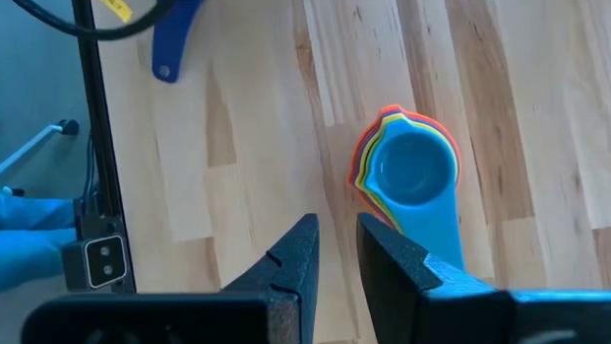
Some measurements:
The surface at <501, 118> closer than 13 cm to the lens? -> No
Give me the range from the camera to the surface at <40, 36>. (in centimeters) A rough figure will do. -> Approx. 133 cm
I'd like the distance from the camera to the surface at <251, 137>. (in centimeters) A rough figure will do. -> Approx. 33 cm
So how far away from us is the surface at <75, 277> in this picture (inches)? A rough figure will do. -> Approx. 12 in
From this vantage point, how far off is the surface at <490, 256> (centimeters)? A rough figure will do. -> Approx. 29 cm
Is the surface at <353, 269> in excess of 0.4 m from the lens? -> No
